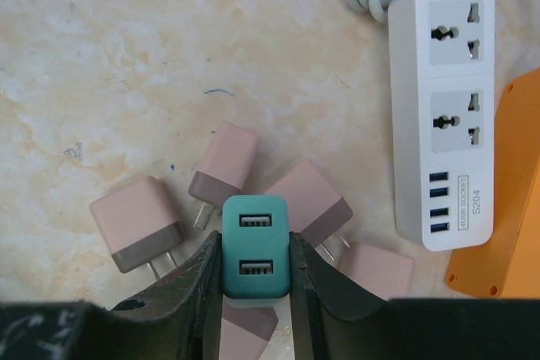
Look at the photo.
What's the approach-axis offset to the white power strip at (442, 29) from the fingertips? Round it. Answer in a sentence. Moving straight along its axis, the tool tip reaches the level of the white power strip after 11 cm.
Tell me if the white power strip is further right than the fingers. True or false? true
